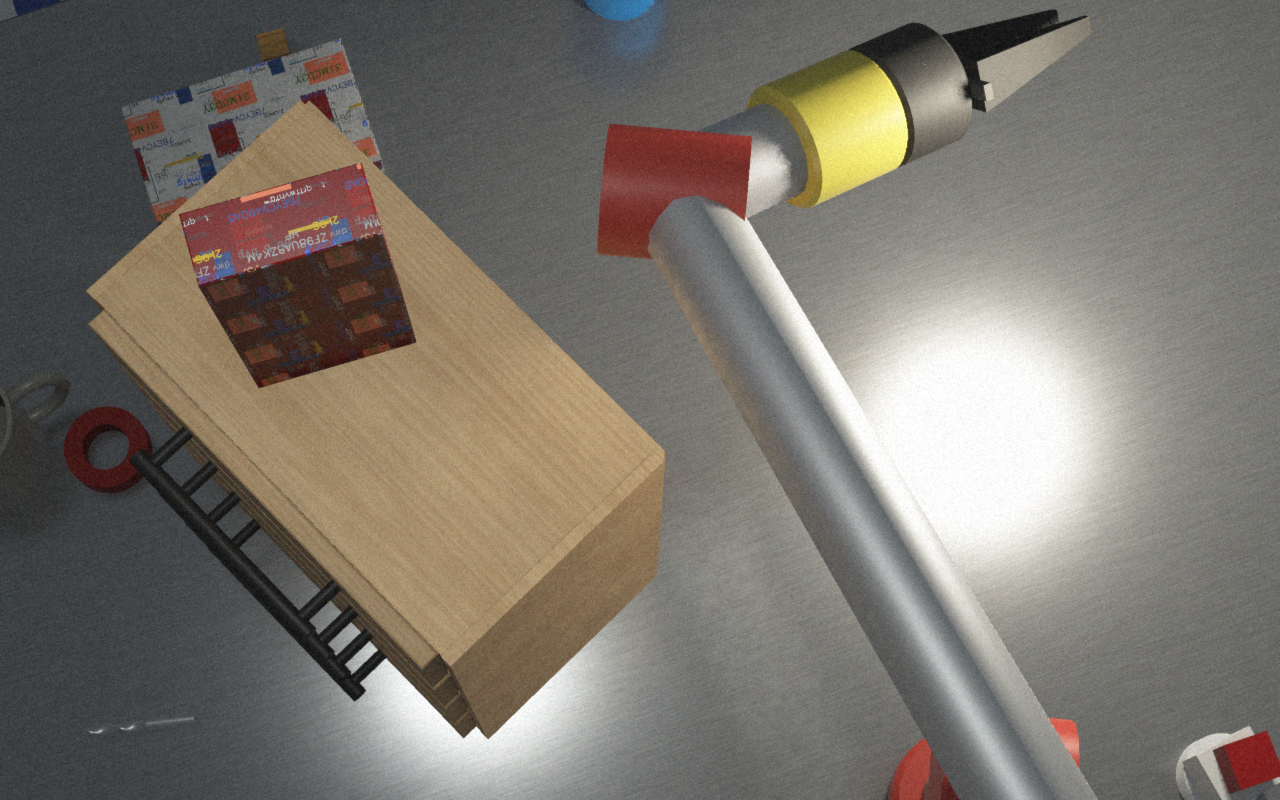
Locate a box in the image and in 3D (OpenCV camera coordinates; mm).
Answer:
(300,275), at (-163, -60, 1147)

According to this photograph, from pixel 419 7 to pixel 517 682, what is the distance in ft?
1.728

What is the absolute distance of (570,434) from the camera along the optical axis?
1.297 meters

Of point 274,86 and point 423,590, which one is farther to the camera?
point 274,86

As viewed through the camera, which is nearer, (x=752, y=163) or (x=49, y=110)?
(x=752, y=163)

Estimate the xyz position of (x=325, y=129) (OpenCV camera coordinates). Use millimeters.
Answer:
(-177, -152, 1340)

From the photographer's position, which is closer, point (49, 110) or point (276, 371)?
point (276, 371)

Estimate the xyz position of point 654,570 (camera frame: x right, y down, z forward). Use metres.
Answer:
(0.010, 0.115, 1.605)

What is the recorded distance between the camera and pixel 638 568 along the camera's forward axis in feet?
5.044

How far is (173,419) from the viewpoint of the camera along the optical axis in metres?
1.397

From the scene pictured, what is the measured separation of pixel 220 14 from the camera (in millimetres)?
1737

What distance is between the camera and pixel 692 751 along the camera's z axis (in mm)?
1606

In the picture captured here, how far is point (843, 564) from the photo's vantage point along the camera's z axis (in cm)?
115.4

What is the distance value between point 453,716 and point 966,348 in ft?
1.505

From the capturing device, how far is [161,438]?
65.27 inches

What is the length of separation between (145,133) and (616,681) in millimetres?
505

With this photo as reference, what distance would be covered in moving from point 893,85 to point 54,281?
0.669m

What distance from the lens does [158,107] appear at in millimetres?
1676
